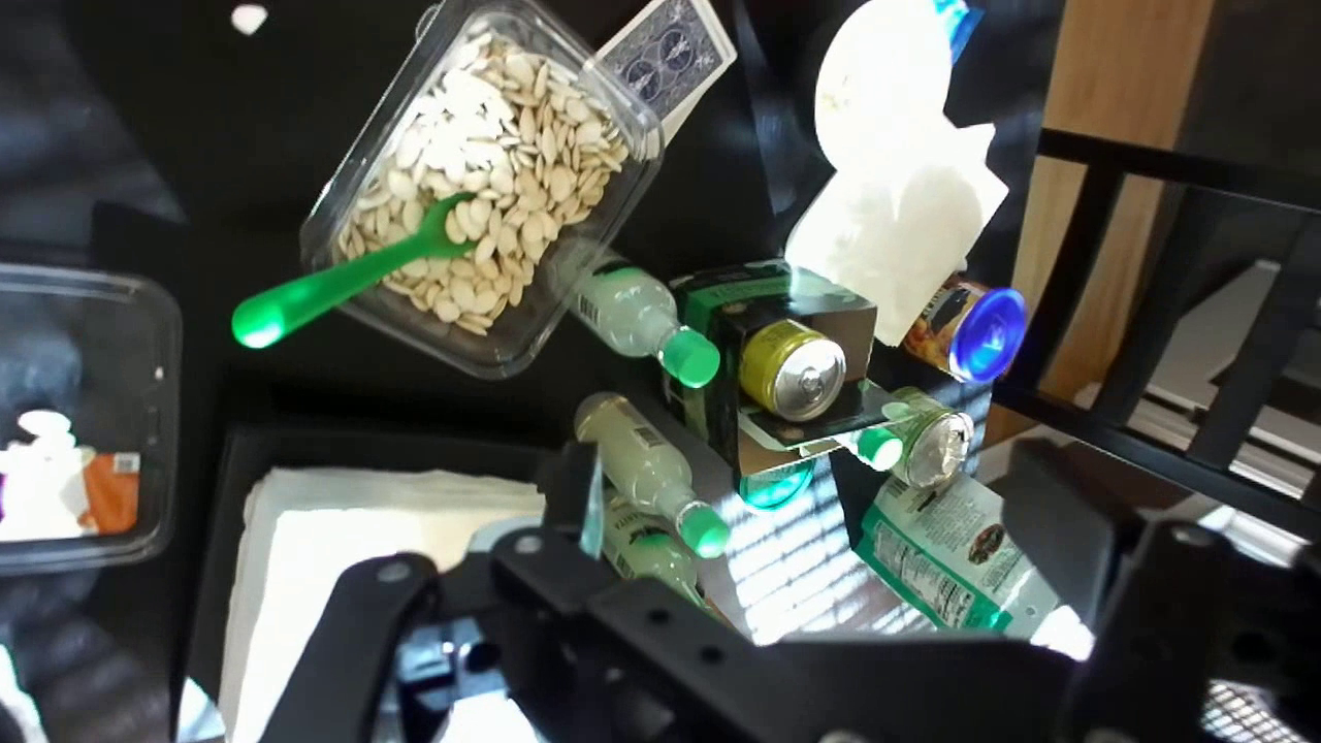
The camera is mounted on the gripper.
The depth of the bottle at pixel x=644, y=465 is 49 cm.
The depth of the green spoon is 35 cm.
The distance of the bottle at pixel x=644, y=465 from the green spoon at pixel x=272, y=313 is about 24 cm.
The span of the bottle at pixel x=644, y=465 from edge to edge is 5 cm.
